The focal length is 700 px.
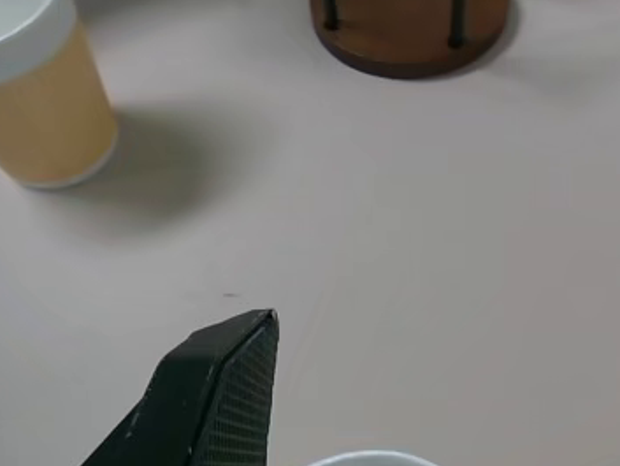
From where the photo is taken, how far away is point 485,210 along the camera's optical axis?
11.59 inches

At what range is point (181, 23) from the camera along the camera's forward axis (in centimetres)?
38.1

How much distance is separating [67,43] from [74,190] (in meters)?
0.071

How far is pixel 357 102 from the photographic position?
1.107 ft

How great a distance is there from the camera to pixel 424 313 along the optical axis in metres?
0.270

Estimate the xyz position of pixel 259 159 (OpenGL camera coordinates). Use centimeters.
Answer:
(-2.2, 3.3, -32.4)

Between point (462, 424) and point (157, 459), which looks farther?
point (462, 424)

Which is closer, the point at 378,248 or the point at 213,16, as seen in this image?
the point at 378,248

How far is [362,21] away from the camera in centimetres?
35.5

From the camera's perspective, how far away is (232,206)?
31.0 cm

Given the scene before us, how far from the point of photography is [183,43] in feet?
1.222

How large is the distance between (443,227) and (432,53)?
0.317 ft

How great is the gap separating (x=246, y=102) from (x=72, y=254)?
10.7cm

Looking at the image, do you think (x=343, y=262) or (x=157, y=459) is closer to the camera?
(x=157, y=459)

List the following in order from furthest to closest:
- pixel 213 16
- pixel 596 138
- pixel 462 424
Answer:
pixel 213 16 → pixel 596 138 → pixel 462 424

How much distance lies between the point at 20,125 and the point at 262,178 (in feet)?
0.326

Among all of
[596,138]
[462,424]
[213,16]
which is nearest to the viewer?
[462,424]

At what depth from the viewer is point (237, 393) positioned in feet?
0.268

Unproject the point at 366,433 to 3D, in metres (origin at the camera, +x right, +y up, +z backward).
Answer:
(0.021, -0.072, -0.247)

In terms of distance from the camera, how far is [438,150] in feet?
1.036

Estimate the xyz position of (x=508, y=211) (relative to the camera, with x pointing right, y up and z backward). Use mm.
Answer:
(86, 9, -293)

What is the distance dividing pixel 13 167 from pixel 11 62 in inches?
2.39

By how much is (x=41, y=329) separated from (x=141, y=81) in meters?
0.136
